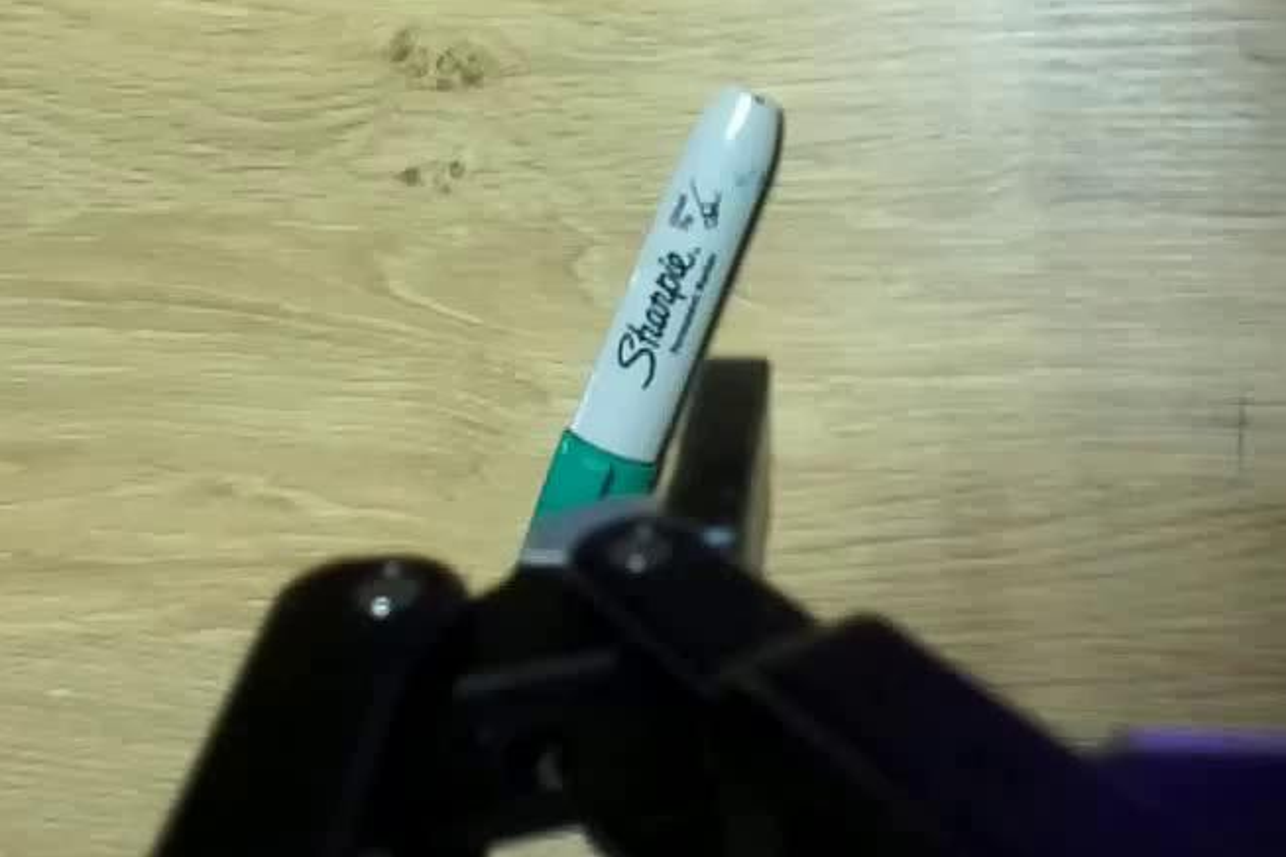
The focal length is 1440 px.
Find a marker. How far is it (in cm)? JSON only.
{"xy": [604, 464], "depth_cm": 32.9}
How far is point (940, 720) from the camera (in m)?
0.088
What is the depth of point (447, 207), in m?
0.342
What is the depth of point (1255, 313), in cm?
31.2
